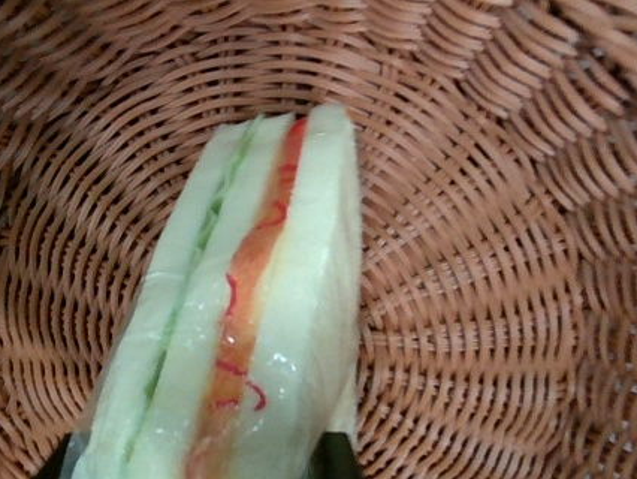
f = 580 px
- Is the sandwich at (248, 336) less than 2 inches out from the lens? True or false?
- False.
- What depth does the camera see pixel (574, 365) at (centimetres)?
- 21.6 centimetres.
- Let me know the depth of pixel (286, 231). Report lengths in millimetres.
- 151 millimetres.
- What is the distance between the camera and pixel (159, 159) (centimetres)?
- 21.2 centimetres.
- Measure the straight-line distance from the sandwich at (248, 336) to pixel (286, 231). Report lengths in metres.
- 0.030 metres.
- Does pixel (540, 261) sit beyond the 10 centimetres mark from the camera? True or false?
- True.
